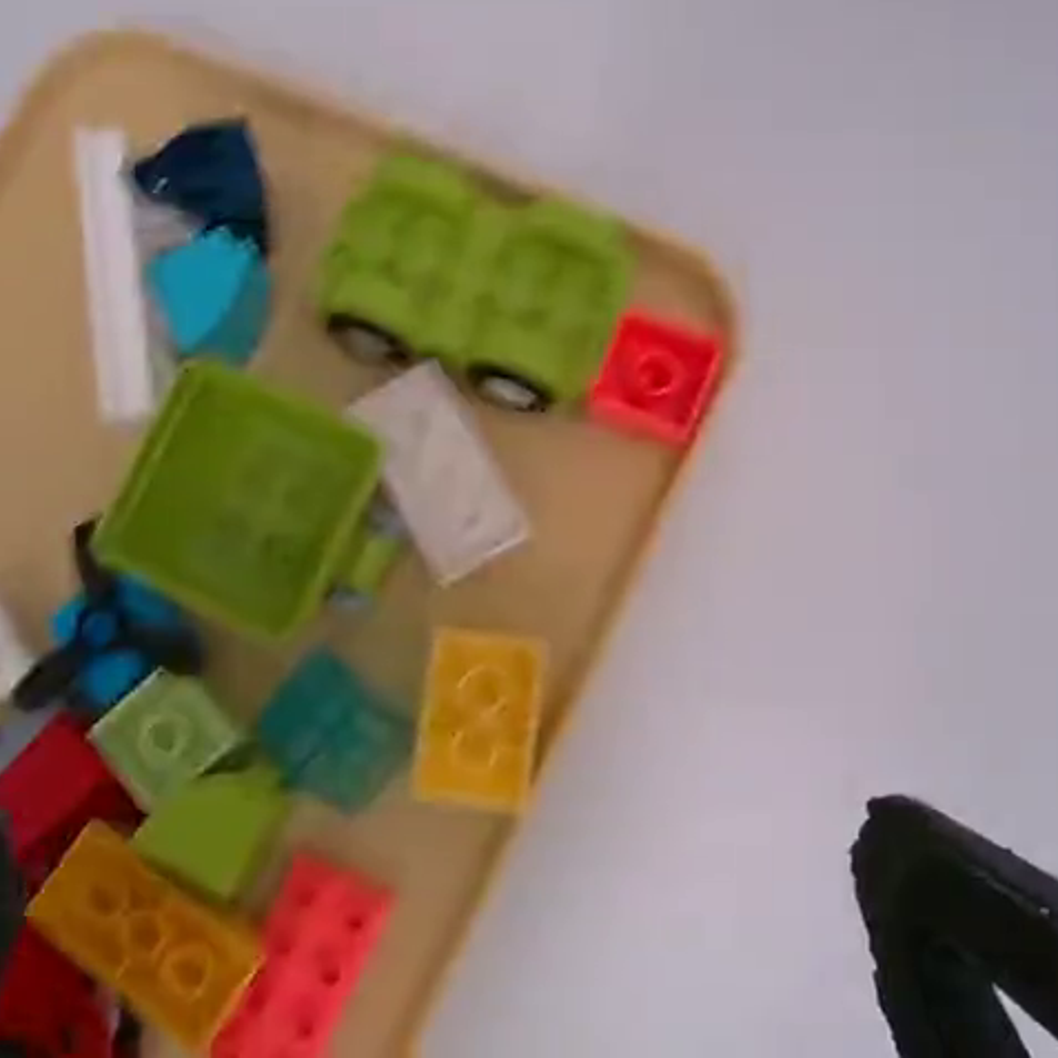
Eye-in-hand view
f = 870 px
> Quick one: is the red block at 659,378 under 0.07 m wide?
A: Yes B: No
A
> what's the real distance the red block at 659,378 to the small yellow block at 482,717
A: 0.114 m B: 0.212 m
A
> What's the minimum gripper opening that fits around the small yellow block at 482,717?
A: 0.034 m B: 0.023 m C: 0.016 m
A
